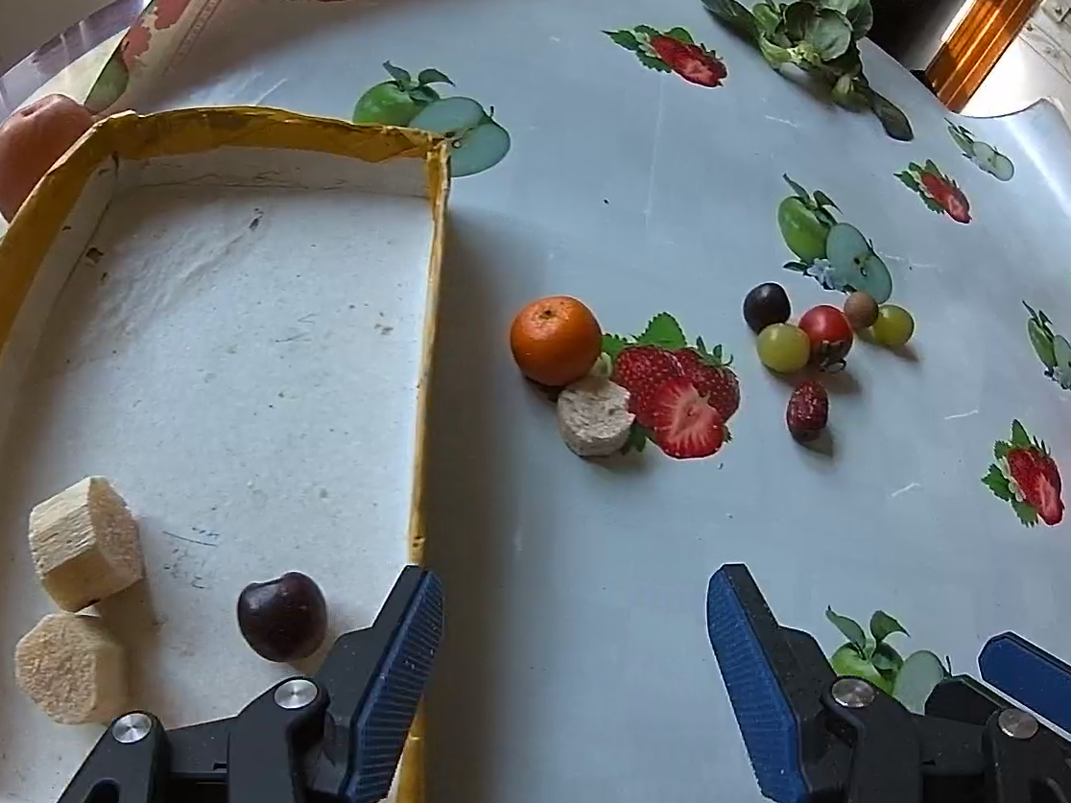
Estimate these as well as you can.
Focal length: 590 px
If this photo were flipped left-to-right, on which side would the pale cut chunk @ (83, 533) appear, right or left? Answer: Right.
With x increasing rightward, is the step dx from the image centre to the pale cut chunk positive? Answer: No.
